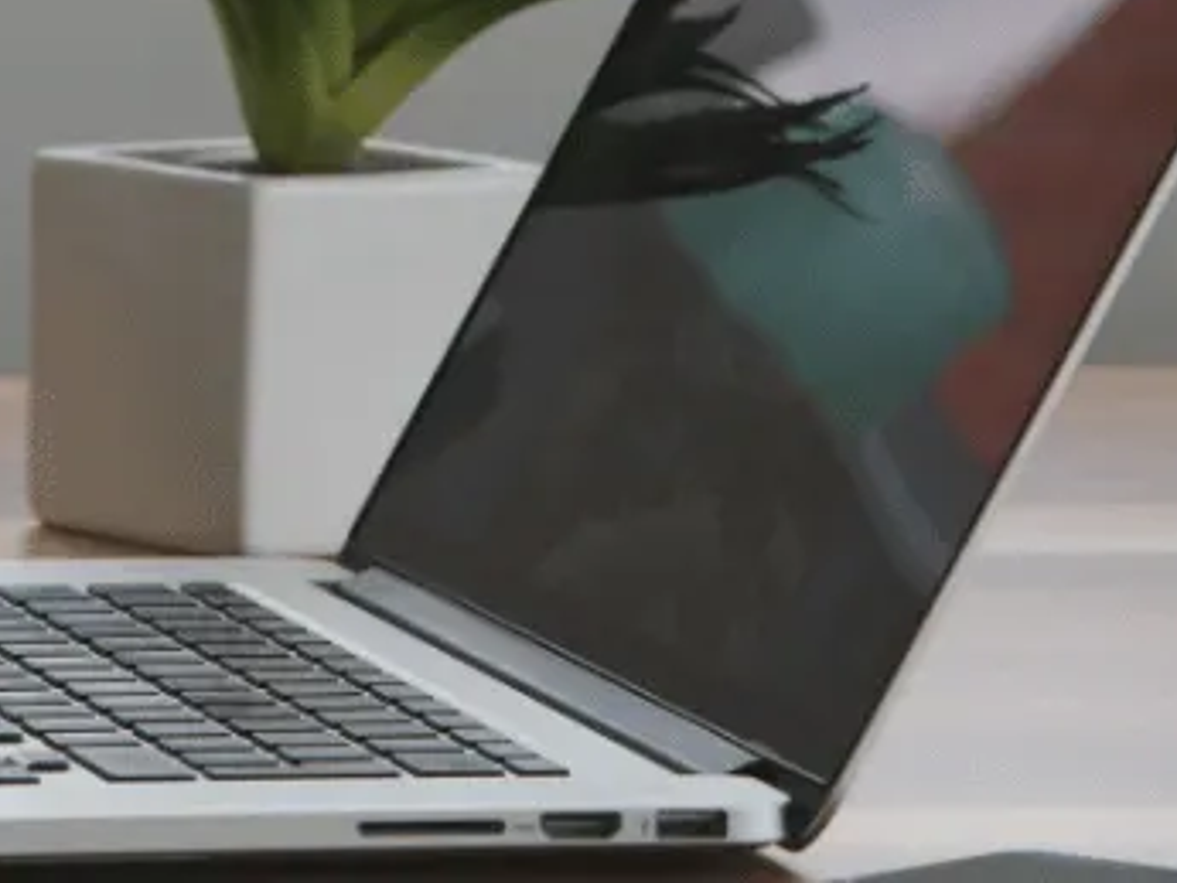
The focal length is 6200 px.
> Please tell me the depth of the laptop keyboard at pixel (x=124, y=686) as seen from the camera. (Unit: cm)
99.4 cm
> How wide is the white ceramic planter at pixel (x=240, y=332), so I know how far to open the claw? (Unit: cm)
8.4 cm
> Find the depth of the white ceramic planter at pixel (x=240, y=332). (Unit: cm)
118.3 cm
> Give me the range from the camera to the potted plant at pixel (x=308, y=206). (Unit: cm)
118.6 cm
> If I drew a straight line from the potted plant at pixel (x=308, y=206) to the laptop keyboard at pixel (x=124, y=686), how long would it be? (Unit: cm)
20.9 cm
